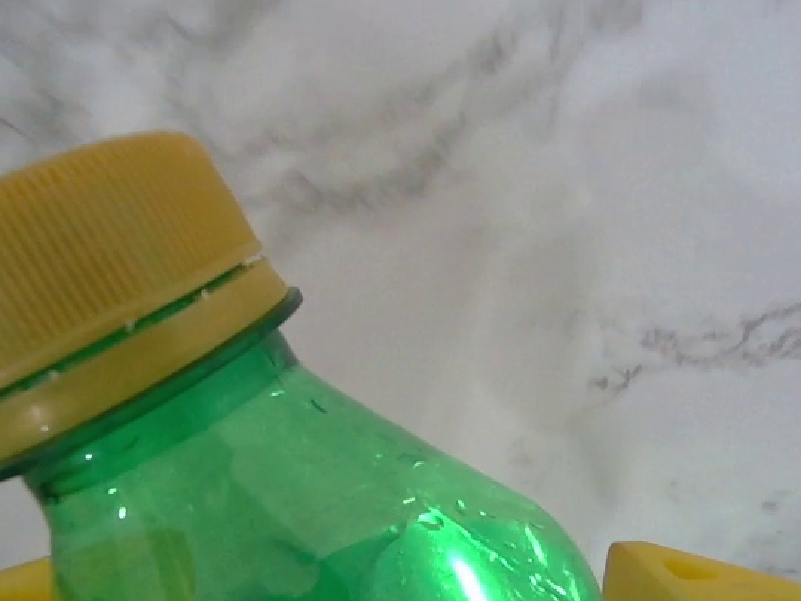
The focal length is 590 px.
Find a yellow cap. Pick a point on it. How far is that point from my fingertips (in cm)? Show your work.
Where the fingertips would meet: at (400, 565), depth: about 9.3 cm
Yellow cap: at (48, 259), depth: about 5.6 cm
Ahead = object depth - fingertip depth = 5.6 - 9.3 = -3.7 cm
Right of the fingertips: about -3.4 cm
Down from the fingertips: about -4.4 cm
Total distance = sqrt(ahead^2 + right^2 + down^2) = sqrt((-3.7)^2 + (-3.4)^2 + (-4.4)^2) = 6.7 cm
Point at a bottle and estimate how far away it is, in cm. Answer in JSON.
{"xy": [78, 298], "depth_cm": 5.6}
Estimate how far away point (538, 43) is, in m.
0.175
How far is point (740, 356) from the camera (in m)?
0.174
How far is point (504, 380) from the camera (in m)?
0.181
